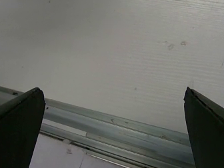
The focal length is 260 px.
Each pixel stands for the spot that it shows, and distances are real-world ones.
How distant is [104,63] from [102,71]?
12 millimetres

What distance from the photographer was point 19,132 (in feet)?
0.383

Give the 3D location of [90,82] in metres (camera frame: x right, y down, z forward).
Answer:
(-0.028, -0.003, 0.350)

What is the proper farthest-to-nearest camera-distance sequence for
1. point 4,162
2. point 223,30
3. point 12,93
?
1. point 12,93
2. point 223,30
3. point 4,162

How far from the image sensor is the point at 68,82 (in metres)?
0.362

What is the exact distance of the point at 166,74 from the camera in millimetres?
314

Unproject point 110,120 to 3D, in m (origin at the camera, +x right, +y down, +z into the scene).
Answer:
(-0.002, 0.048, 0.349)

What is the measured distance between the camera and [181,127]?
0.316 meters

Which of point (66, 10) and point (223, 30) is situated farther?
point (66, 10)

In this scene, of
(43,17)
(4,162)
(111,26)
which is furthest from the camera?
(43,17)

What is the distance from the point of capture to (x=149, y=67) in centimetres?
32.0

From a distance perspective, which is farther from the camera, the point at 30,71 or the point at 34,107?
the point at 30,71

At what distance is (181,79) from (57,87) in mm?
169

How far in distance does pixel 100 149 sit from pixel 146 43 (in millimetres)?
156

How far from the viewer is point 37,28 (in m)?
0.368

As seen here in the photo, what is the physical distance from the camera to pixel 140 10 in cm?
31.4

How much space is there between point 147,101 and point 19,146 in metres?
0.226

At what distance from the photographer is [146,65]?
321mm

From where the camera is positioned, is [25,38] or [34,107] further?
[25,38]

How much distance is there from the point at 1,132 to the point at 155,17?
248 mm

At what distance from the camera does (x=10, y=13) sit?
381 millimetres

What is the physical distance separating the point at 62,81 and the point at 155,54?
0.442 ft

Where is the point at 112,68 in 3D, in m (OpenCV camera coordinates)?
(0.002, -0.020, 0.337)
